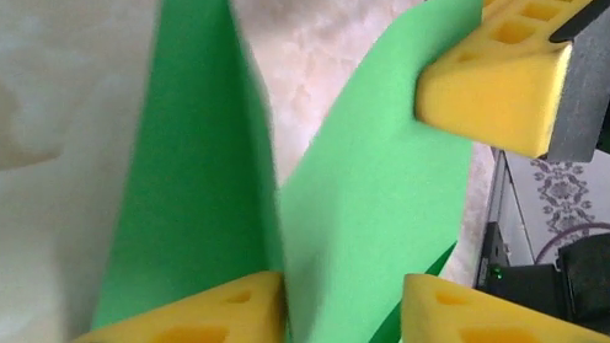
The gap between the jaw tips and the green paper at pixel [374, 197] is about 3 cm.
